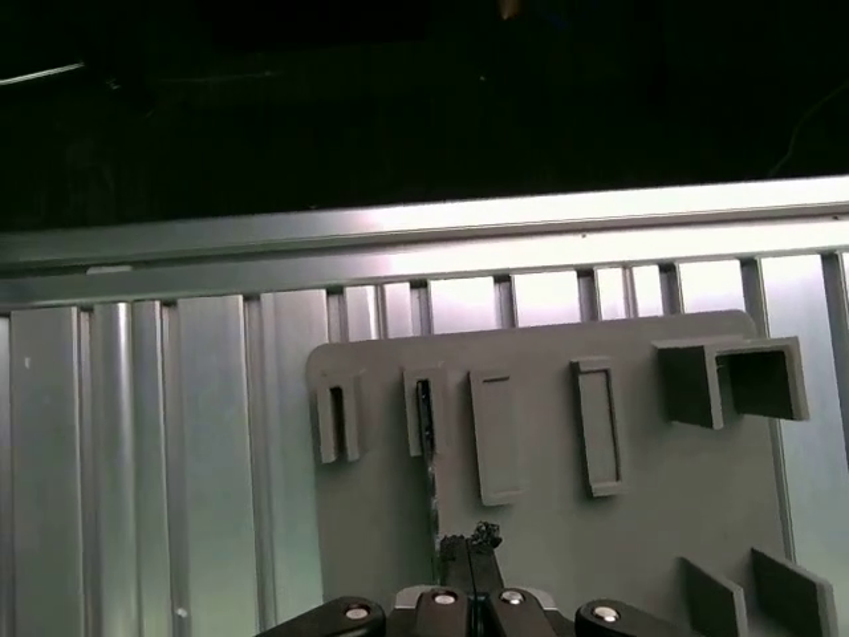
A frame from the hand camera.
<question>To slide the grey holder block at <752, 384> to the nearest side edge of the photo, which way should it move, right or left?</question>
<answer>Right.</answer>
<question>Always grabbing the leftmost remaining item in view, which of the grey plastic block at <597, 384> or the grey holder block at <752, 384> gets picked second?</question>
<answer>The grey holder block.</answer>
